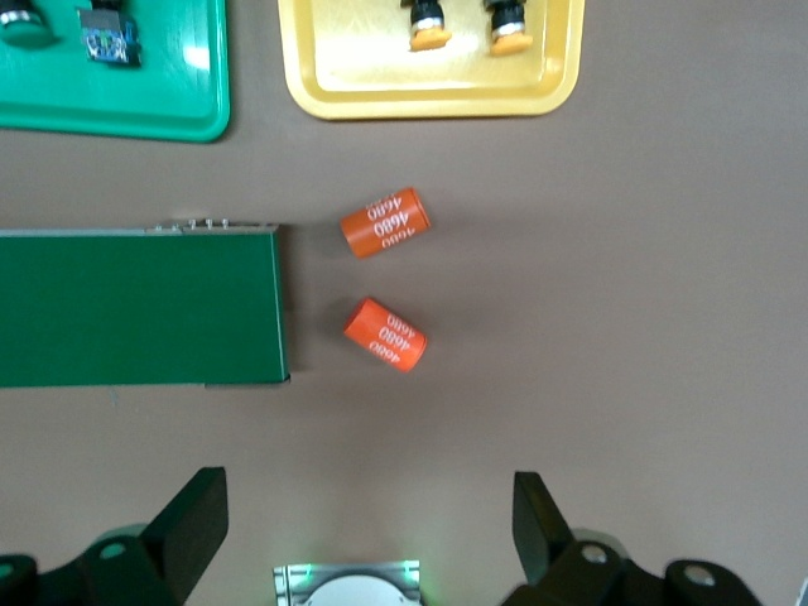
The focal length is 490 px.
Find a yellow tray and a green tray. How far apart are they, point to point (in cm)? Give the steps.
Yellow tray: at (351, 63), depth ≈ 45.5 cm
Green tray: at (172, 97), depth ≈ 45.6 cm
Gap across the image ≈ 17.2 cm
Depth gap = 45.6 - 45.5 = 0.1 cm
Straight-line distance = √(gap across the image² + depth gap²) = √(17.2² + 0.1²) = 17.2 cm
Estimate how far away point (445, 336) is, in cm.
55.4
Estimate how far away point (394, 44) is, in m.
0.451
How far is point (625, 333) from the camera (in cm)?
56.3
